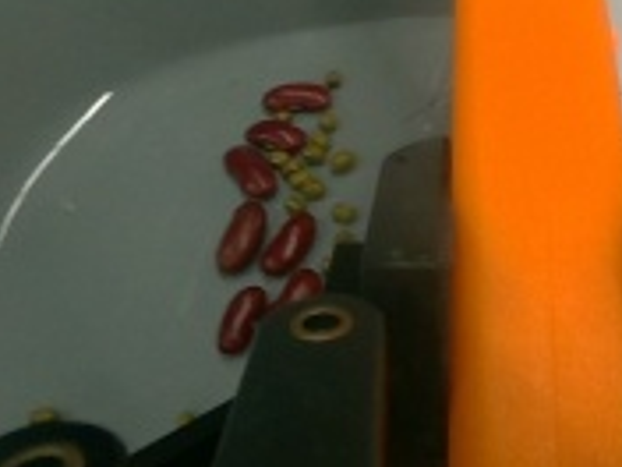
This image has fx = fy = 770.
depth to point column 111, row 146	208 mm
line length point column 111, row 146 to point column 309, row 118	51 mm
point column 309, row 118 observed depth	197 mm
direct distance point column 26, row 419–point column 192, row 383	35 mm
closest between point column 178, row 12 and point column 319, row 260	Point column 319, row 260
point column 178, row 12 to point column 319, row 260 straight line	80 mm
